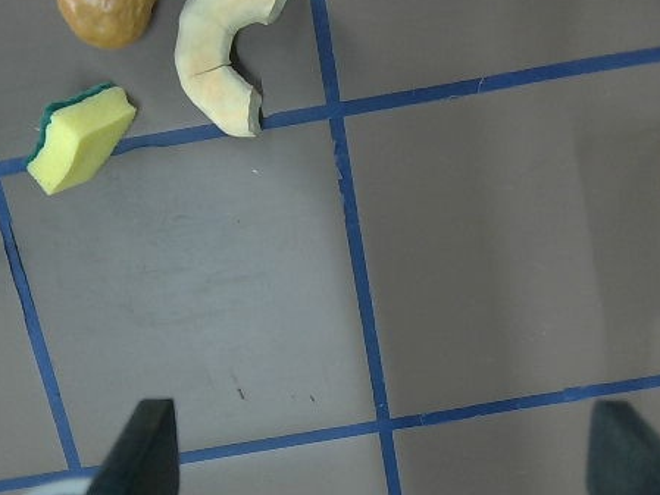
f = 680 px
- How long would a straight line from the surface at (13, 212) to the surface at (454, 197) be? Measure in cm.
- 30.3 centimeters
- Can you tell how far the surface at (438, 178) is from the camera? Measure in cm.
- 46.8 centimeters
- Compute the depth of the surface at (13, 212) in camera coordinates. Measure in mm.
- 467 millimeters
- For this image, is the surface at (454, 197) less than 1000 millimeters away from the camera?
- Yes
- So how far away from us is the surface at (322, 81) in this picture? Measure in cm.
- 45.4 centimeters
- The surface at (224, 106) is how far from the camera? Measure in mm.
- 429 millimeters
